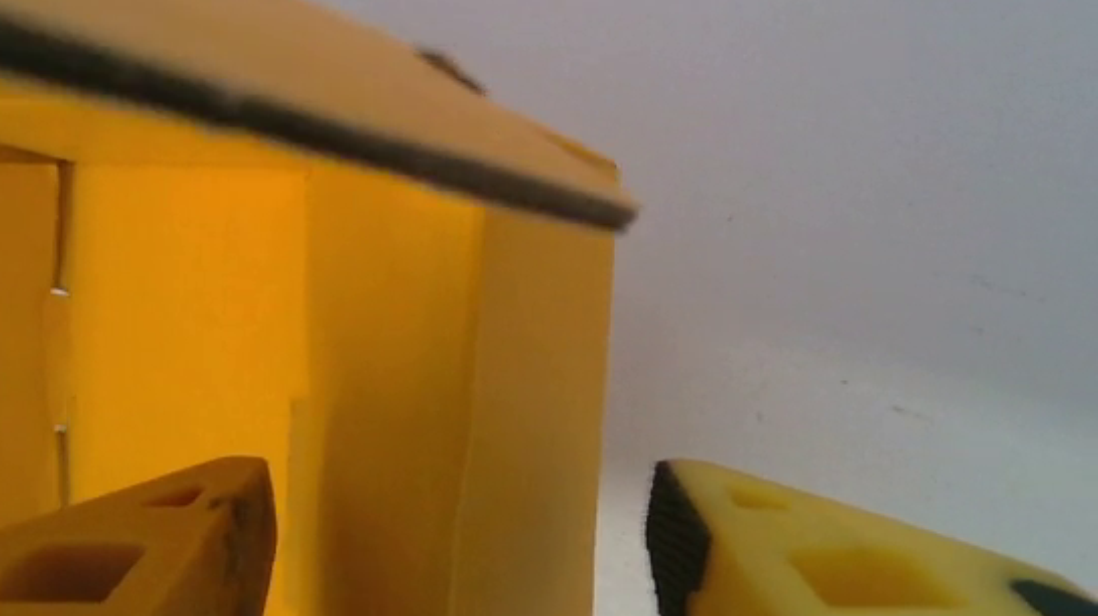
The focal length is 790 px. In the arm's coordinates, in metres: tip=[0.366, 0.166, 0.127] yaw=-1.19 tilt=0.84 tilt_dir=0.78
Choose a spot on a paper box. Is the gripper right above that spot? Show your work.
Paper box: at (186, 222)
Where the gripper would land: (648, 476)
Gap right in the image: about -0.079 m
Gap up in the image: about 0.054 m
Image right, in the arm's axes = (cos(yaw), sin(yaw)) = (cos(-1.19), sin(-1.19)) = (0.372, -0.928)
Image up, in the arm's axes = (-sin(yaw), cos(yaw)) = (0.928, 0.372)
Move = gap right * image right + gap up * image up = -0.079 * (0.372, -0.928) + 0.054 * (0.928, 0.372) = (0.021, 0.093) m
Goal = tip + move = (0.366, 0.166) + (0.021, 0.093) = (0.387, 0.259) m
Distance to move = sqrt(0.021^2 + 0.093^2) = 0.095 m
Lined up (within 0.02 m)? 0.095 >= 0.02, so no
